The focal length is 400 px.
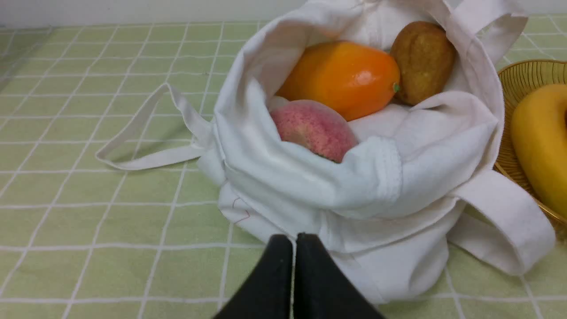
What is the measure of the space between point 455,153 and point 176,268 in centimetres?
18.9

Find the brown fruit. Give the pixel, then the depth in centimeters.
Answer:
[423, 60], 30.5 centimeters

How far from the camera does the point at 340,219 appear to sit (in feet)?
0.718

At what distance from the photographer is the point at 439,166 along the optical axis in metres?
0.216

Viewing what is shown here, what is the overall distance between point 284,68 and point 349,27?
0.227 feet

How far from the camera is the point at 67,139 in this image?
37.5cm

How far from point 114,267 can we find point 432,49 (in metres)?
0.275

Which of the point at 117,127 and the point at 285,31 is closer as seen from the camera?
the point at 285,31

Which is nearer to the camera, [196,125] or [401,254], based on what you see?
[401,254]

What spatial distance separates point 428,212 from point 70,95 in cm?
38.4

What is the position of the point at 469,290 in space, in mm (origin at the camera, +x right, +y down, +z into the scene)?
(116, 79, 252)

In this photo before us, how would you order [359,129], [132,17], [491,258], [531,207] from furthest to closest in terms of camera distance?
1. [132,17]
2. [359,129]
3. [491,258]
4. [531,207]

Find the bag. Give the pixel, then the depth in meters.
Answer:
(310, 194), 0.200 meters

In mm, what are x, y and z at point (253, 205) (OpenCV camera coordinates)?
(-18, 24, 227)

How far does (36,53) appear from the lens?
0.503 meters

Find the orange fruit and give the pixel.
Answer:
[340, 77]

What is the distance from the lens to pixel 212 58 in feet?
1.577

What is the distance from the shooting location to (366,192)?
197mm

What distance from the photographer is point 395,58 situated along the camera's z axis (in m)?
0.320

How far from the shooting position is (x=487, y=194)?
22.2 cm
